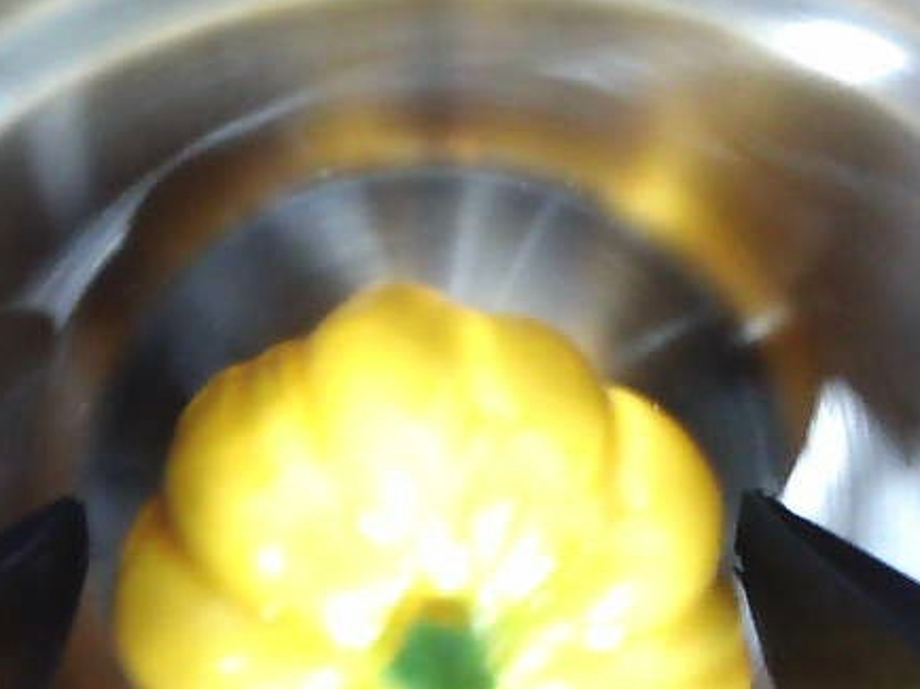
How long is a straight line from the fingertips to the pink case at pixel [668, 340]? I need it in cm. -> The camera can't see the pink case from here.
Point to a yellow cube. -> This image doesn't seem to have a yellow cube in it.
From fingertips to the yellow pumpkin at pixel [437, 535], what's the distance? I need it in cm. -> roughly 2.5 cm
